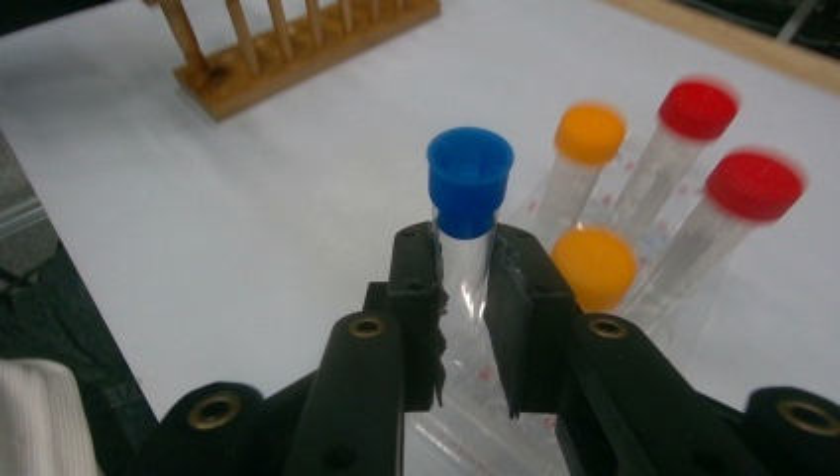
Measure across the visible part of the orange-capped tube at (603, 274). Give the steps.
Physical size ≈ 2.0 cm
Opposite edges: (576, 229), (619, 300)
Size in pixels = √((619 − 576)² + (300 − 229)²) = 83 px
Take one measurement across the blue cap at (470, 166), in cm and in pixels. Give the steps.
Physical size ≈ 2.2 cm
Opposite edges: (470, 127), (470, 238)
Size in pixels = 238 − 127 = 111 px
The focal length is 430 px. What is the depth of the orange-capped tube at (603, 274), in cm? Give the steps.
Distance = focal length × physical size ÷ size in pixels = 430 × 2.0 ÷ 83 = 10.4 cm
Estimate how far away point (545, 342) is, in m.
0.076
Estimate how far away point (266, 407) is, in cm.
6.1
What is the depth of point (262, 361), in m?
0.214
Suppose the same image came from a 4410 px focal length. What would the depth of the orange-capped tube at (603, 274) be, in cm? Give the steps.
Distance = focal length × physical size ÷ size in pixels = 4410 × 2.0 ÷ 83 = 106.3 cm
